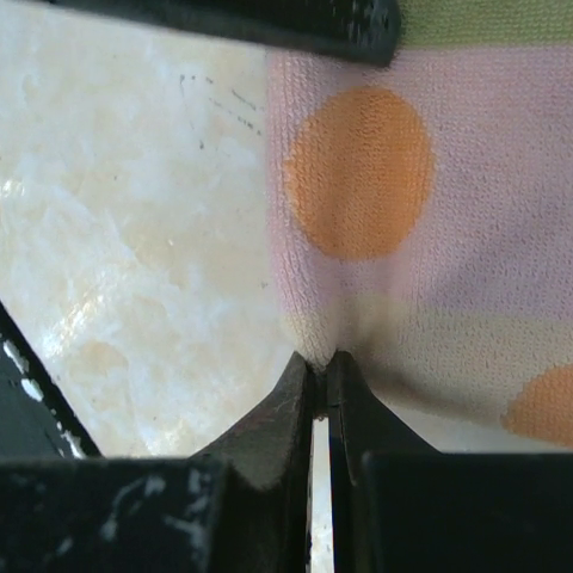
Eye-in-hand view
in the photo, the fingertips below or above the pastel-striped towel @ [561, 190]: below
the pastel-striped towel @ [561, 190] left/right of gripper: right
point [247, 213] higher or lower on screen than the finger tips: higher
